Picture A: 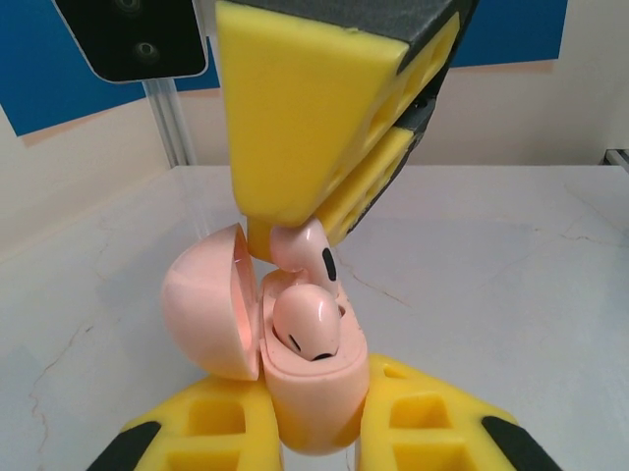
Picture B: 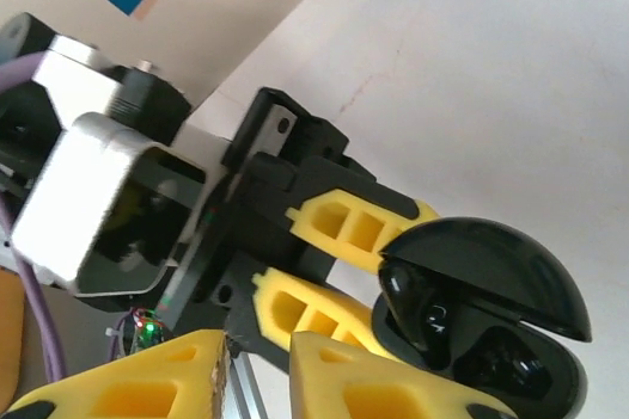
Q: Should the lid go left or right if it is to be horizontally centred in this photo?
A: left
